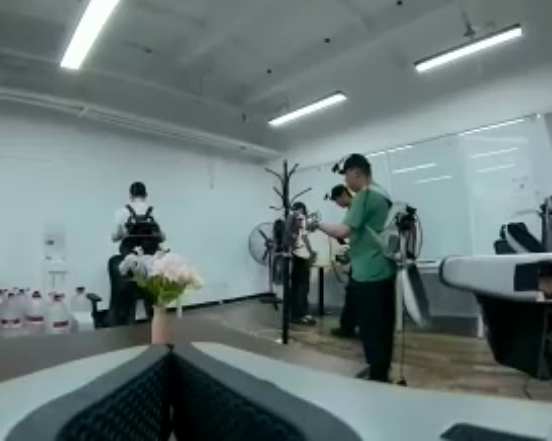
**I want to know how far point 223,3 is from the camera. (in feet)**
9.9

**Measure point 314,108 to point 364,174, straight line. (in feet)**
7.2

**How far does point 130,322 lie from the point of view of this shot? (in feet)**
6.6

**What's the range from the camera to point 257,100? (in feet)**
16.4

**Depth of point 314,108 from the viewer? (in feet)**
13.4

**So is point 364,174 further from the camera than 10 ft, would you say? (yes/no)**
no

